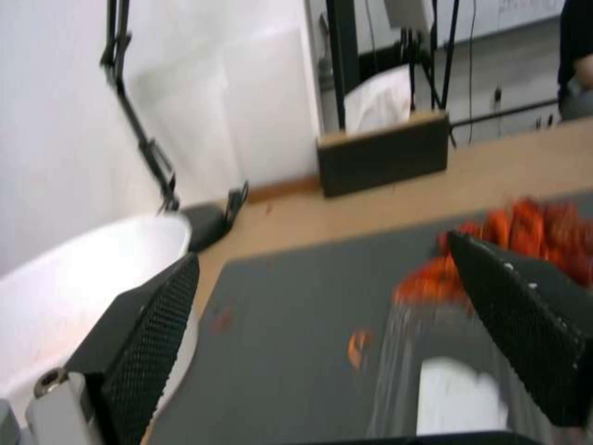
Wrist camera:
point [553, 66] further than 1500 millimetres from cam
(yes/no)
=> Yes
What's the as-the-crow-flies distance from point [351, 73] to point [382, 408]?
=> 64.1 centimetres
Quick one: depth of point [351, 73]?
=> 73.1 centimetres
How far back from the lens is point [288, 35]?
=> 54.7 centimetres
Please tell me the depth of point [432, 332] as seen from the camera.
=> 25.8 centimetres
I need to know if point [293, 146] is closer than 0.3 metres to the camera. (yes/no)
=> No
